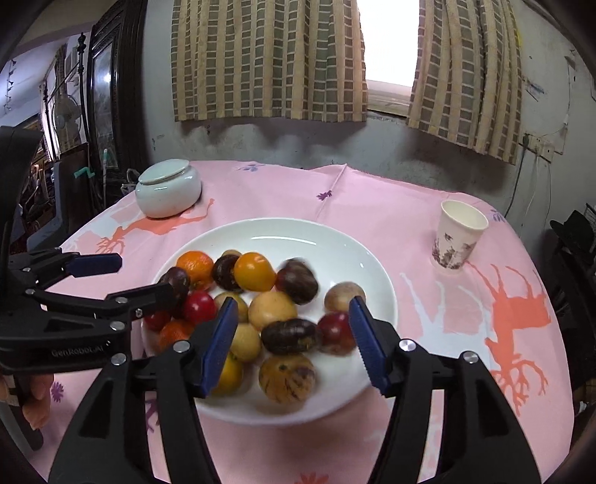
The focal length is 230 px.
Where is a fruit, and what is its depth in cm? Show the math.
Position in the image: (272, 309)
Opposite edges: (248, 316), (291, 300)
Apparent span = √((291 - 248)² + (316 - 300)²) = 46 px
Physical span ≈ 4.1 cm
Depth = focal length · physical span / apparent span = 230 · 4.1 / 46 = 20.5 cm
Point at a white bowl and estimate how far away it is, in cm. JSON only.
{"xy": [335, 238], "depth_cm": 28.5}
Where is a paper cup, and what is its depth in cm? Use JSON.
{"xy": [459, 236], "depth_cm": 22.5}
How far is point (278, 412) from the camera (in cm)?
13.2
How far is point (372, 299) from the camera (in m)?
0.222
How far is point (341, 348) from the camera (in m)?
0.169
